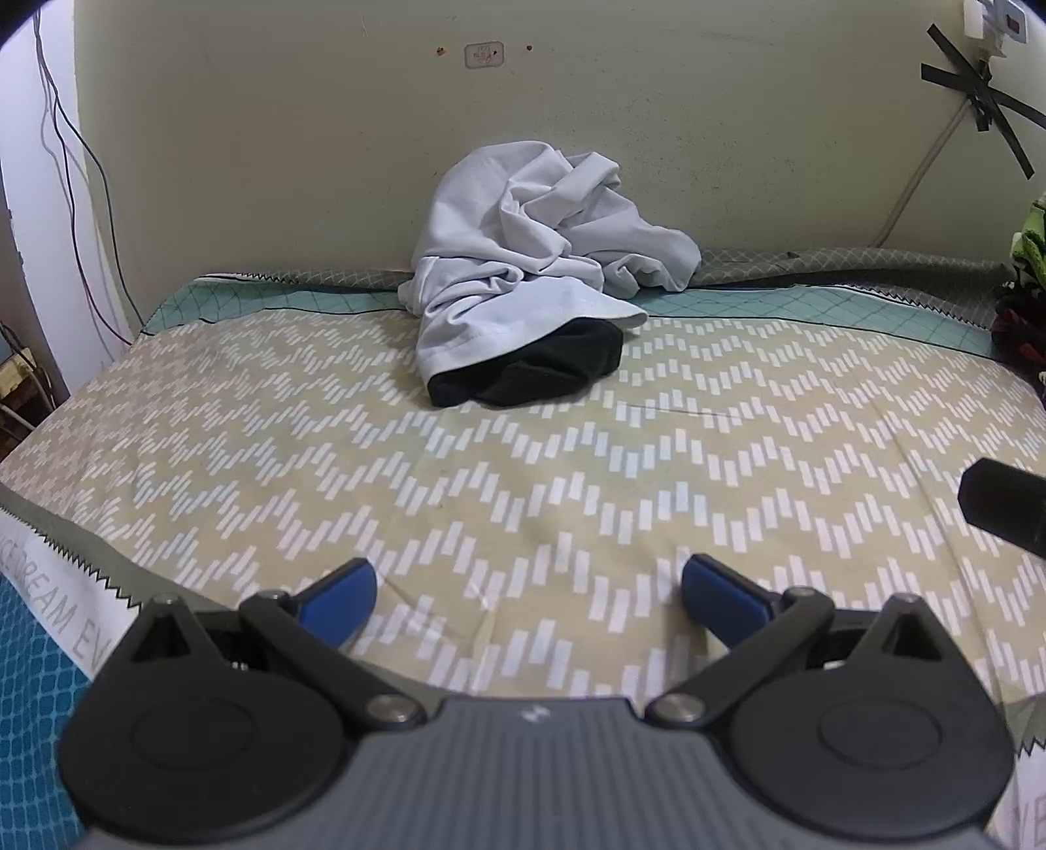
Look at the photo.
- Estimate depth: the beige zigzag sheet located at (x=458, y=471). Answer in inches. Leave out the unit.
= 7.9
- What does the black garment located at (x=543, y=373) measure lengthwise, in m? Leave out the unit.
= 0.099
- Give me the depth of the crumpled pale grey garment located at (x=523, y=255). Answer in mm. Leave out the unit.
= 319
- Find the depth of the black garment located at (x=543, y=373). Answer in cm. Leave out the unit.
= 24.0
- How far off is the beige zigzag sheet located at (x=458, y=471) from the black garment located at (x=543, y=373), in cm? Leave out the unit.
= 7.0
